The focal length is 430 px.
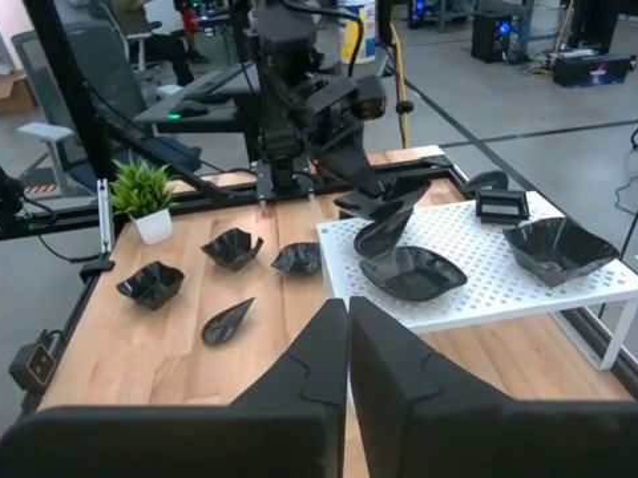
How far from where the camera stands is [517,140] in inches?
122.25

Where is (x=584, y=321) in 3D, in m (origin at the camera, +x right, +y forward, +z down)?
(0.340, 0.560, 0.107)

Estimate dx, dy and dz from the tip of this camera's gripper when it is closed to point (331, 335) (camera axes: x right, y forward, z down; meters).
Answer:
(-0.005, -0.028, -0.001)

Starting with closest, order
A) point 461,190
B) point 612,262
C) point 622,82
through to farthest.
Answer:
point 612,262, point 461,190, point 622,82

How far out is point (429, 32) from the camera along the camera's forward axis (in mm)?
6439

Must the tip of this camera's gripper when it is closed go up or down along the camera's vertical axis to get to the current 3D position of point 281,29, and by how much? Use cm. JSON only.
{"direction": "up", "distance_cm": 23.6}

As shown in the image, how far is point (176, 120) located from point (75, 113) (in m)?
0.523

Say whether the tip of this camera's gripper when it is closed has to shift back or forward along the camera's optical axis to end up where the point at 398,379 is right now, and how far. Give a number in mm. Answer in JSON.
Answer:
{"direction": "back", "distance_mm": 43}

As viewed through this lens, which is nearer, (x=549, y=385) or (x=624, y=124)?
(x=549, y=385)

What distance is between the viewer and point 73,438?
1.35 inches

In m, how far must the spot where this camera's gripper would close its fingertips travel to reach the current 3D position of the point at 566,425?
0.074

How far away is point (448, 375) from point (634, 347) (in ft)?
6.159

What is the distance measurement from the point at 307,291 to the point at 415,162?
473mm

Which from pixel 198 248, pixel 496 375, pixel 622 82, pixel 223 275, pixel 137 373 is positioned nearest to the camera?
pixel 496 375

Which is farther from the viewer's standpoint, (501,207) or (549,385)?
(501,207)

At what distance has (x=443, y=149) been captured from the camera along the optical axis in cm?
308.5

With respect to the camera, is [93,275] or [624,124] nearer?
[93,275]

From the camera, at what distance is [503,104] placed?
3.749 metres

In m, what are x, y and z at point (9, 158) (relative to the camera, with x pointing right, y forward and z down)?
(-2.606, 3.539, -0.679)

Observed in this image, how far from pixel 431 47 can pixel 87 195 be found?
5.111 metres

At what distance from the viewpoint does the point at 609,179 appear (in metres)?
2.539

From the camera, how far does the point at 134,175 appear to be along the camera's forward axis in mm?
783

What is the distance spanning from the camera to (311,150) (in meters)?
0.505

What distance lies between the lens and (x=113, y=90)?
1955mm

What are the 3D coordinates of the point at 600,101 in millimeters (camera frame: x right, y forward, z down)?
(2308, 3591, -1131)

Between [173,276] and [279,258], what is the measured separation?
0.583 feet

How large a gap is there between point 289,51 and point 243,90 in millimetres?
857
